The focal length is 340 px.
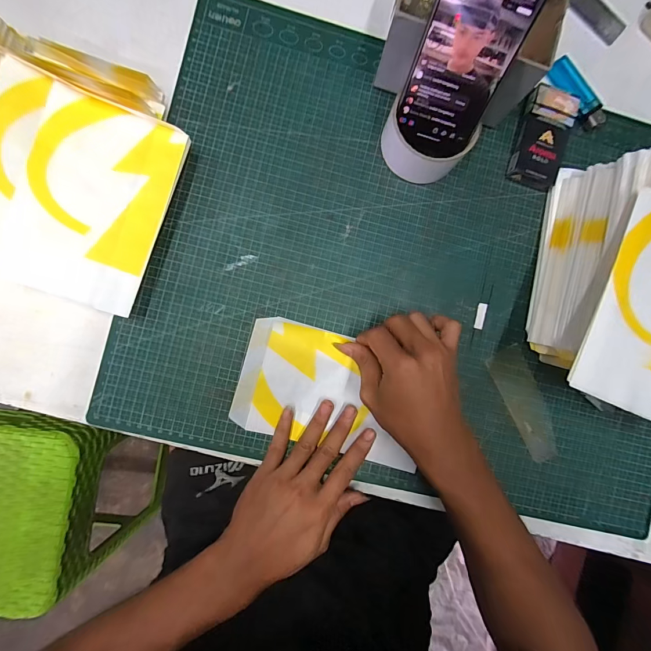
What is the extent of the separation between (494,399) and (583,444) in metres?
0.114

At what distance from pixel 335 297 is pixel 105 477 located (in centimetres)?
98.5

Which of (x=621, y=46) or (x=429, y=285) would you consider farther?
(x=621, y=46)

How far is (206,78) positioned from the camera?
1.112 ft

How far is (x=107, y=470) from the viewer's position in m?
0.952

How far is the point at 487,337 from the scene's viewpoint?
35.7cm

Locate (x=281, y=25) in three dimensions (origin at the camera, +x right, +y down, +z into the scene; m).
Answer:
(-0.046, -0.309, 0.349)

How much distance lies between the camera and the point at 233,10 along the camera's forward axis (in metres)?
0.343

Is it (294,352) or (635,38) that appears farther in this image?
(635,38)

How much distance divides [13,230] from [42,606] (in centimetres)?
57.0

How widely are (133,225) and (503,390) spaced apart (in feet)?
1.302

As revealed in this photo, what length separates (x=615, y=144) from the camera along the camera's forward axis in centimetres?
37.6

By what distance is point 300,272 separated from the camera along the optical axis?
1.112ft

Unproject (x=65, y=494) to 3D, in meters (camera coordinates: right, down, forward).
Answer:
(-0.392, 0.255, 0.510)

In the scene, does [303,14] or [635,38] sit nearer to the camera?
[303,14]

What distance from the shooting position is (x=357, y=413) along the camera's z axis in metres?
0.341

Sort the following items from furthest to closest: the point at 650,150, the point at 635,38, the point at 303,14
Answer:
the point at 635,38, the point at 303,14, the point at 650,150

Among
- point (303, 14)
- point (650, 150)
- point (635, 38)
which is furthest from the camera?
point (635, 38)

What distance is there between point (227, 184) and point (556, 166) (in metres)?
0.343

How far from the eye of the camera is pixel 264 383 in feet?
1.078

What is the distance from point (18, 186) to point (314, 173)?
0.257 meters

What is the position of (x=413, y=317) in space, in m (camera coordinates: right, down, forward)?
(0.081, -0.007, 0.313)

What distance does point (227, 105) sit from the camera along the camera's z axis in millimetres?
342
